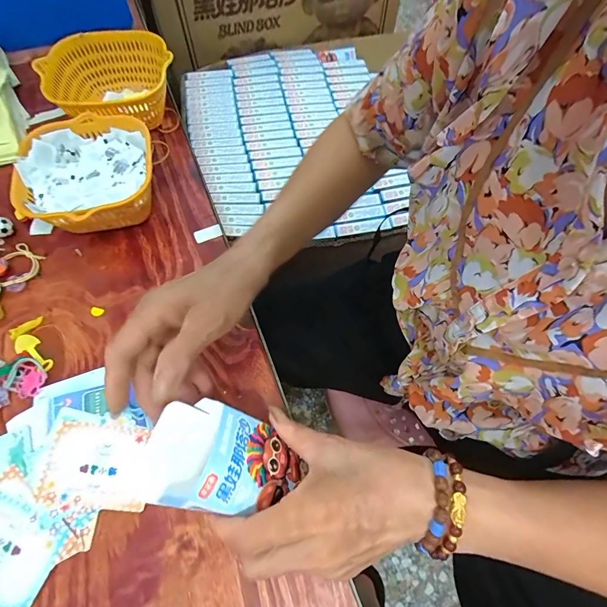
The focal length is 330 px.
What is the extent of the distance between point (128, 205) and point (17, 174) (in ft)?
0.387

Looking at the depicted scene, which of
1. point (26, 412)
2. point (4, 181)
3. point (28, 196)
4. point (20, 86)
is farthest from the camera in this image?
point (20, 86)

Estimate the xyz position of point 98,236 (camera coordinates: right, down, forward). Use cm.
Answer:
(-23.7, -7.8, 38.8)

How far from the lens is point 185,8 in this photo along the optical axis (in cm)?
62.2

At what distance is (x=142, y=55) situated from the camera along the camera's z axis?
46.7 centimetres

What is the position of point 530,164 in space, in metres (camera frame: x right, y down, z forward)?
(0.127, -0.078, 0.187)

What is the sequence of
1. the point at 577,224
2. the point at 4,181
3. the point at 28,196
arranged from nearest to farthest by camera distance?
1. the point at 577,224
2. the point at 28,196
3. the point at 4,181

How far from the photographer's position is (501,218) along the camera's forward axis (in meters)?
0.212

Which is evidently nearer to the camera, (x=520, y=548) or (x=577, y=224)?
(x=577, y=224)

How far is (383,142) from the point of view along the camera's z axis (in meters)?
0.328

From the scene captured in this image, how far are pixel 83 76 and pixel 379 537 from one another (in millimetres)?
639

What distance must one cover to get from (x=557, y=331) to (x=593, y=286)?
3.0 centimetres

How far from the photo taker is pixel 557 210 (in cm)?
19.0

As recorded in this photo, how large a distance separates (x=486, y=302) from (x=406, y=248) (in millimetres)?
87

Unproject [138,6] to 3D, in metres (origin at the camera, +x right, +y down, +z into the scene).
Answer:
(-0.284, -0.509, 0.574)

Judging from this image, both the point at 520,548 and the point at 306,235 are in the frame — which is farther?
the point at 306,235

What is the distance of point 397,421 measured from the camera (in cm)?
50.4

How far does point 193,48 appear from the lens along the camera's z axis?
2.166ft

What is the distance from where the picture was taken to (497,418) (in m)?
0.307

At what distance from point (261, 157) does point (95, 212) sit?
0.326 meters

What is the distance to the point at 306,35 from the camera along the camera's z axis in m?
0.732

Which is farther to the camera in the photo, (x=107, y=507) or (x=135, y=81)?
(x=135, y=81)

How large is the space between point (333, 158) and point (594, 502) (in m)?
0.323
